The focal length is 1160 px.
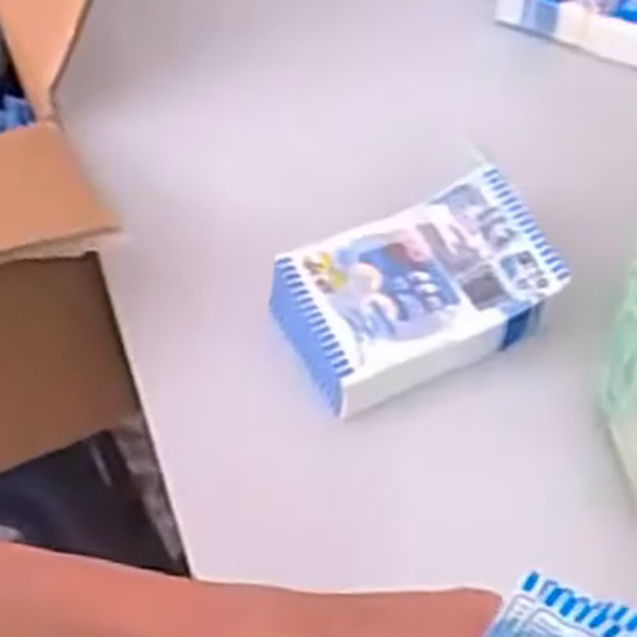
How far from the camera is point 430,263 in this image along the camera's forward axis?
486mm

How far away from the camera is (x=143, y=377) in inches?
21.42

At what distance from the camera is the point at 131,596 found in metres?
0.296

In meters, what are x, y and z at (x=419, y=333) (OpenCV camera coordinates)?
(0.041, 0.007, 0.464)

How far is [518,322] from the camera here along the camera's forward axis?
476 mm

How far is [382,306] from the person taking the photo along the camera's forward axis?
468 mm

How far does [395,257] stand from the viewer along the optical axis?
0.489 meters

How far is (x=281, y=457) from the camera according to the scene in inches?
20.99

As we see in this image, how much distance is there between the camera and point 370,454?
20.39 inches

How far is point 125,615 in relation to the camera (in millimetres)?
292
